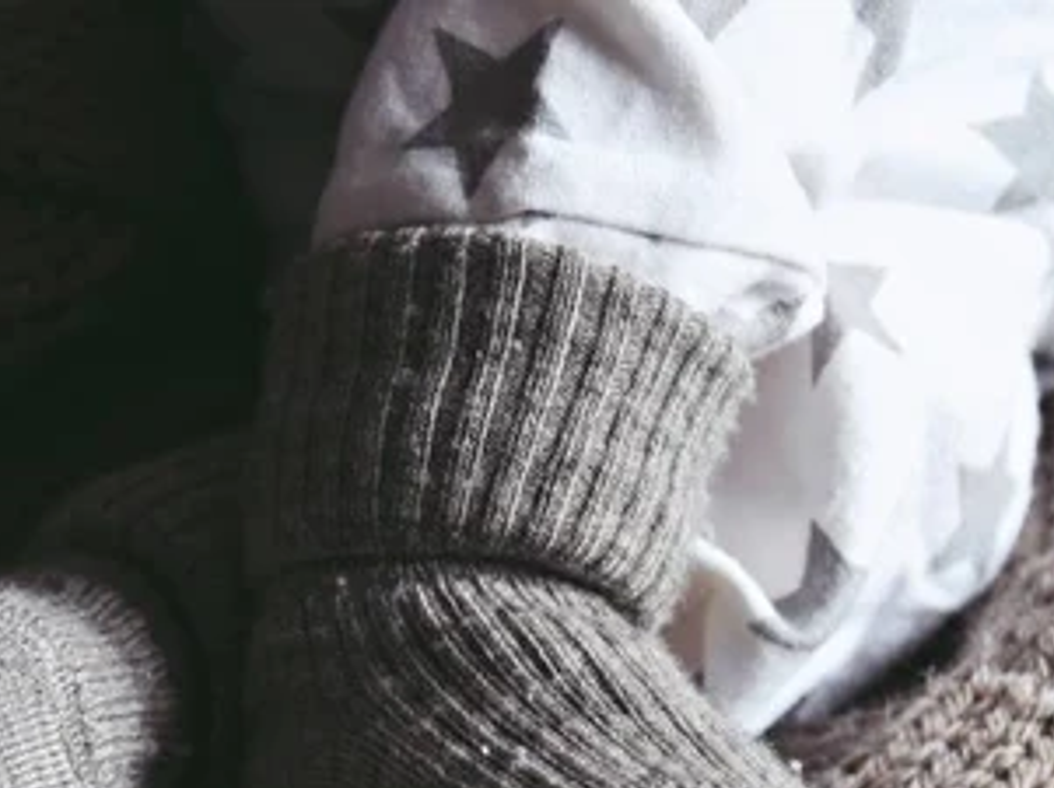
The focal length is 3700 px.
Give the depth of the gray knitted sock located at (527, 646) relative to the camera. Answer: approx. 45.4 centimeters
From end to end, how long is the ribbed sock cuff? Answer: approx. 5.8 centimeters
